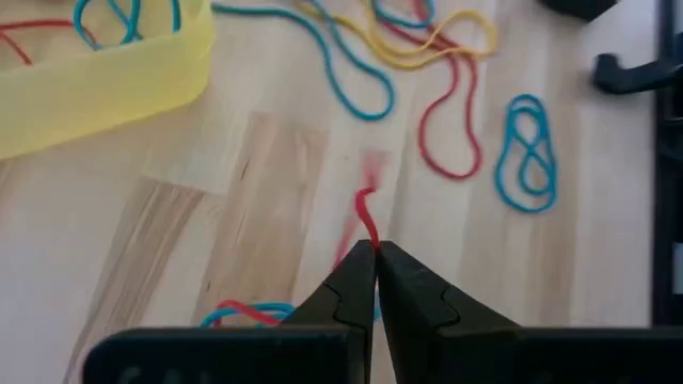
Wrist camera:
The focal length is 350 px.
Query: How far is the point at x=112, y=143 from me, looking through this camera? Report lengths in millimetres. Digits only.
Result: 164
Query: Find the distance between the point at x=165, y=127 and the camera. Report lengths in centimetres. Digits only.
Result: 17.1
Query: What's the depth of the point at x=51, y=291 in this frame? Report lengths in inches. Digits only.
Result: 5.9
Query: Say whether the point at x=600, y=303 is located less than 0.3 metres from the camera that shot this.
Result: yes
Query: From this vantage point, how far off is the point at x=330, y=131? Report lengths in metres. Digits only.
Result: 0.191
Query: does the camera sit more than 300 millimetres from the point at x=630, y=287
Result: no
